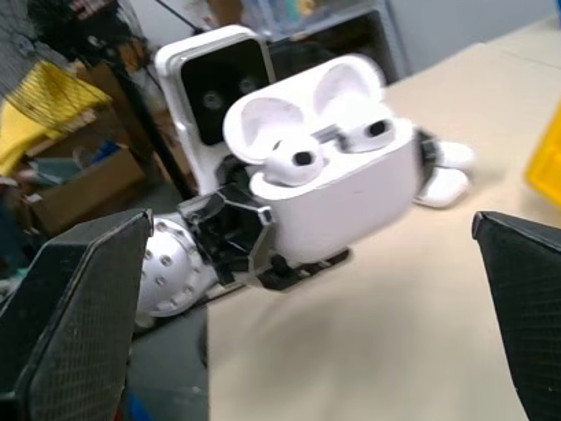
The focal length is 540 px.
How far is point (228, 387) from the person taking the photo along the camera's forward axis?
358 mm

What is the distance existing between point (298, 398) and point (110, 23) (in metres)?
1.14

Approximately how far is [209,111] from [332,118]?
0.06 m

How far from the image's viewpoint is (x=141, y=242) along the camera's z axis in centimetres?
9.9

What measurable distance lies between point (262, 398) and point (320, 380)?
0.04 metres

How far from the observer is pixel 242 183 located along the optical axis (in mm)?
223

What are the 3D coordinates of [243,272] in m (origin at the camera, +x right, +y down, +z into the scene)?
(-0.015, 0.025, 0.220)

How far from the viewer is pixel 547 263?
0.08 m

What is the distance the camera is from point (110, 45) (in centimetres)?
125.0

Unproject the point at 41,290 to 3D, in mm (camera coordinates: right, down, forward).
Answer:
(-30, 10, 68)

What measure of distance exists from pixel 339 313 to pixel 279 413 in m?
0.08

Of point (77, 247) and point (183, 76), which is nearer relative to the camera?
point (77, 247)

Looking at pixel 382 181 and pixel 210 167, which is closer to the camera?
pixel 382 181

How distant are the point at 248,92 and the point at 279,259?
79 millimetres

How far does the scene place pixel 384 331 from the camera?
342 millimetres

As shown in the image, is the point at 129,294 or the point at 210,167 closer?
the point at 129,294

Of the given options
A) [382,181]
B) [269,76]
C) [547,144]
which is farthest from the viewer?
[547,144]

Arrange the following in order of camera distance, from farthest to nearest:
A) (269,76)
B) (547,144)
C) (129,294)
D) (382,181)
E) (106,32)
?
1. (106,32)
2. (547,144)
3. (269,76)
4. (382,181)
5. (129,294)

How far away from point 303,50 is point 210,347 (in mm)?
243

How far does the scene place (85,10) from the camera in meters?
1.18

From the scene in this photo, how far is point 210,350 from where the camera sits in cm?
40.4

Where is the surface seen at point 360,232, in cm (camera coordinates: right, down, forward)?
(2.7, 0.7, 18.8)

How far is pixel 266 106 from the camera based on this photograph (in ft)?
0.73
